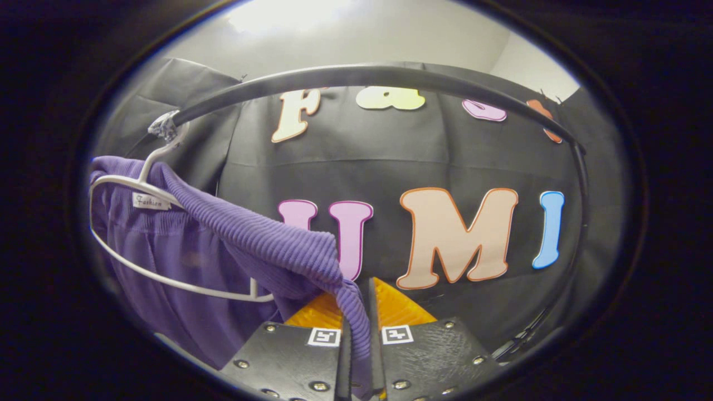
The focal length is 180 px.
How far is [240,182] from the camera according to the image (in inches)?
21.00

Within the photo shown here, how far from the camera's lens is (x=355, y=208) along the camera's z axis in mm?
445

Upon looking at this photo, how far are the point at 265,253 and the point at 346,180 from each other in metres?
0.382

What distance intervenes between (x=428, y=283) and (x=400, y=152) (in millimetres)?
402

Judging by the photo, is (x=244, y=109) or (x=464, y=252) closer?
(x=464, y=252)

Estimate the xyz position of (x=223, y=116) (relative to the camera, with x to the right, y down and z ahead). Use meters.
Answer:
(-0.613, -0.457, 0.532)

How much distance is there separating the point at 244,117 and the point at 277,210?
0.577m

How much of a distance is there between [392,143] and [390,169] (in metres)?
0.094

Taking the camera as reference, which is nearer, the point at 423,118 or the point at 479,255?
the point at 479,255

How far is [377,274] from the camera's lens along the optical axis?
0.419 m

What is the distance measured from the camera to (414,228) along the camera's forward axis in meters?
0.402

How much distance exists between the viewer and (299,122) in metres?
0.559

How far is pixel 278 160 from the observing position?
1.754ft

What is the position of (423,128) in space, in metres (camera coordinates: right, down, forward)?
(0.193, -0.259, 0.462)

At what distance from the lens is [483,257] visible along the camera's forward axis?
0.375 metres

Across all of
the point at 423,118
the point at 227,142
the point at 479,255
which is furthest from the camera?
the point at 227,142

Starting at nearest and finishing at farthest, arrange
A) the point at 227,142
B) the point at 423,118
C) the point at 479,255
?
1. the point at 479,255
2. the point at 423,118
3. the point at 227,142

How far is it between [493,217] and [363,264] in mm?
376

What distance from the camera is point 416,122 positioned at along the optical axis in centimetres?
47.1

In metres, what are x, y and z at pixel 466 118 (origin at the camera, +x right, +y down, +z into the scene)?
(0.365, -0.332, 0.453)

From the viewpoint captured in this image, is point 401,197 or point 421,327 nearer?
point 421,327

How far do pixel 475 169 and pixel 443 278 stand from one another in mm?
341

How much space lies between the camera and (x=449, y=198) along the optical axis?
379 mm
